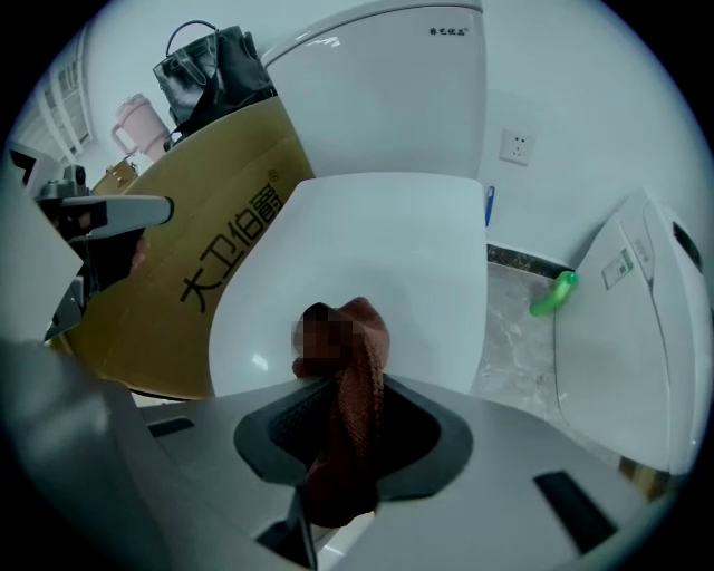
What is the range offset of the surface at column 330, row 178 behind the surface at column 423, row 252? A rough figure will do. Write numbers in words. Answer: Eleven centimetres.
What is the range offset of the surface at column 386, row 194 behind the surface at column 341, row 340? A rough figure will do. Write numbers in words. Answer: Thirteen centimetres.
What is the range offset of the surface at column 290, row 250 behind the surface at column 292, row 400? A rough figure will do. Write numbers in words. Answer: Eighteen centimetres.
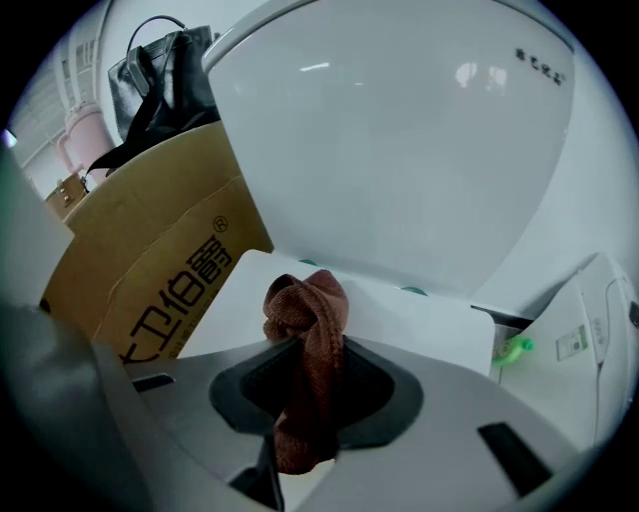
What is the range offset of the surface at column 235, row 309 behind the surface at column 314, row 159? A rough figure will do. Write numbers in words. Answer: Six centimetres.
